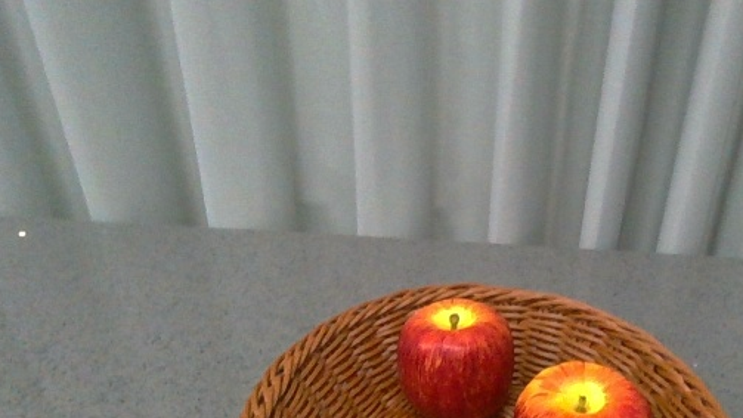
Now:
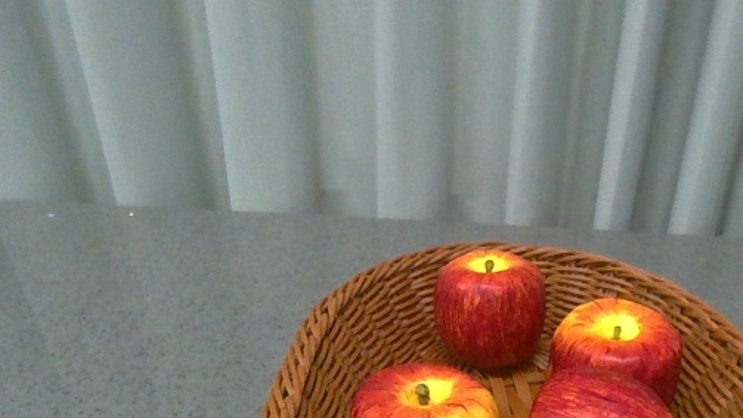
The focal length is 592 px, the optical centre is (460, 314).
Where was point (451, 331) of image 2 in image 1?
[412, 390]
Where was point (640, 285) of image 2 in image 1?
[614, 337]
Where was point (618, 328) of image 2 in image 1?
[583, 398]
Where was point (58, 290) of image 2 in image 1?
[21, 322]
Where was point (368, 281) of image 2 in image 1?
[330, 332]
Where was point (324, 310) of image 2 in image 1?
[279, 371]
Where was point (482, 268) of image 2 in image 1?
[446, 322]
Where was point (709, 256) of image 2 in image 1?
[698, 279]
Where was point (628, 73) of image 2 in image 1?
[615, 88]
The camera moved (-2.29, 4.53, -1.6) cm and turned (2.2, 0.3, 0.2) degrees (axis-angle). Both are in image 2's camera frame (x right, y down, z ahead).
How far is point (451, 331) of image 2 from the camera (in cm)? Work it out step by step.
In image 1: (412, 390)
Lens distortion: small
With the camera's turn undone = (412, 390) rotated by (-2.2, -0.3, -0.2) degrees = (409, 413)
Shift in y = 413 - 331 = 82 px
Pixels from centre = 413 - 314 = 99 px
Depth = (focal length * move down - pixels from centre * move ahead) / shift = (592 * 4.53 - 99 * (-1.6)) / 82 = (2681.76 - (-158.4)) / 82 = 2840.16 / 82 = 34.6 cm
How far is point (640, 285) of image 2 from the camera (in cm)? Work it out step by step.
In image 1: (614, 337)
Lens distortion: small
With the camera's turn undone = (614, 337) rotated by (-2.2, -0.3, -0.2) degrees = (611, 359)
Shift in y = 359 - 285 = 74 px
Pixels from centre = 359 - 314 = 45 px
Depth = (focal length * move down - pixels from centre * move ahead) / shift = (592 * 4.53 - 45 * (-1.6)) / 74 = (2681.76 - (-72)) / 74 = 2753.76 / 74 = 37.2 cm
